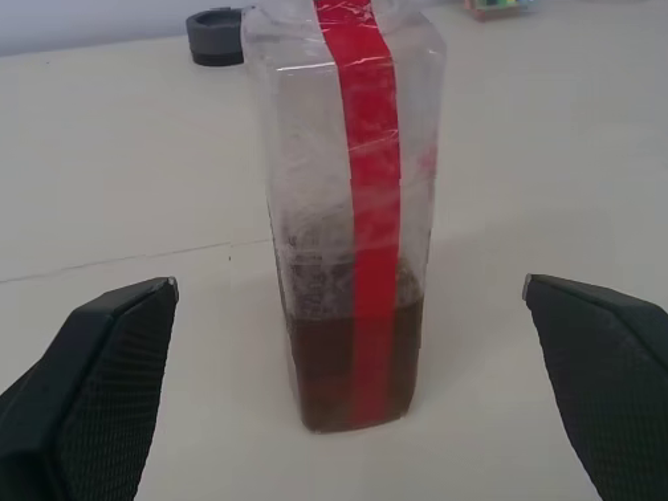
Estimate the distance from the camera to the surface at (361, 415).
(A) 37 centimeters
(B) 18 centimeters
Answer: B
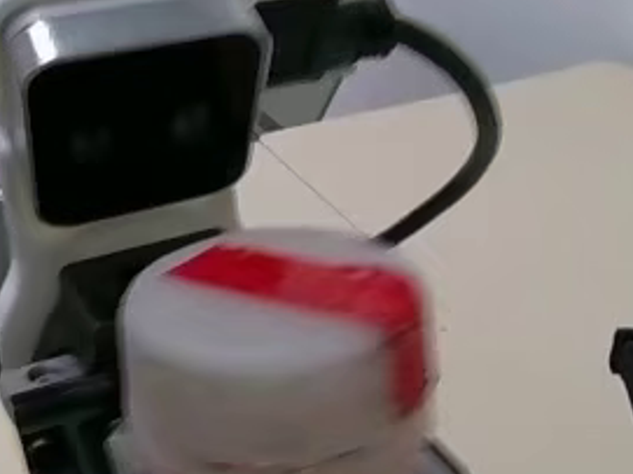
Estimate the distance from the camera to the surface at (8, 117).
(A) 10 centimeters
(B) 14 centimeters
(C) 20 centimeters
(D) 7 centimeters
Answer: B
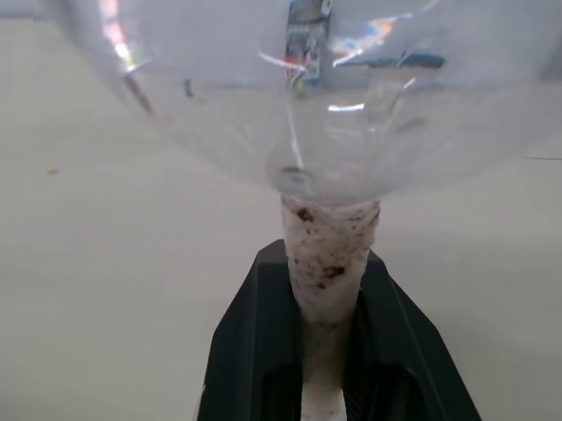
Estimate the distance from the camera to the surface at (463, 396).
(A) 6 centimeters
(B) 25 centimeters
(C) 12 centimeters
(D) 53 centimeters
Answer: A
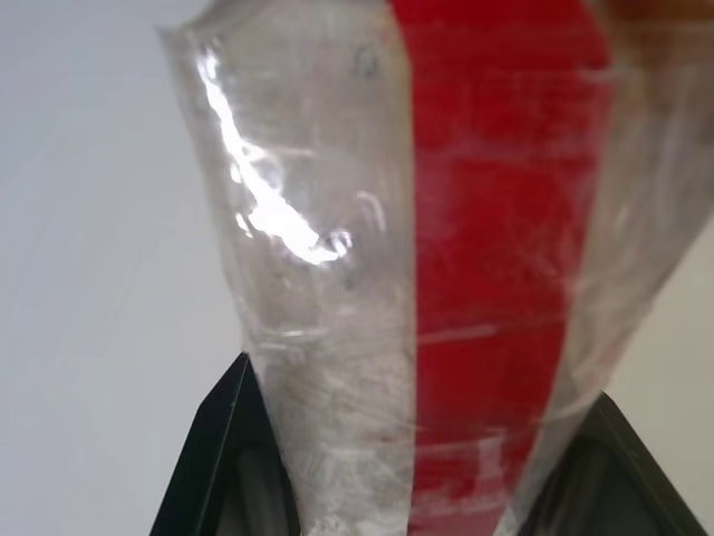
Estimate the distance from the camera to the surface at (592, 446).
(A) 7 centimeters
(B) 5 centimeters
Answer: A
